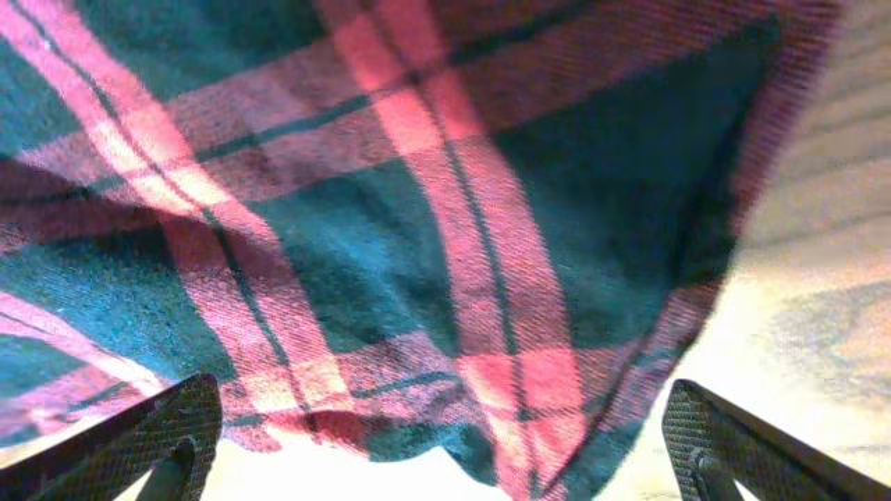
**Question:** Under 10 cm from my fingertips to the plaid cloth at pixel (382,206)?
**Answer:** Yes

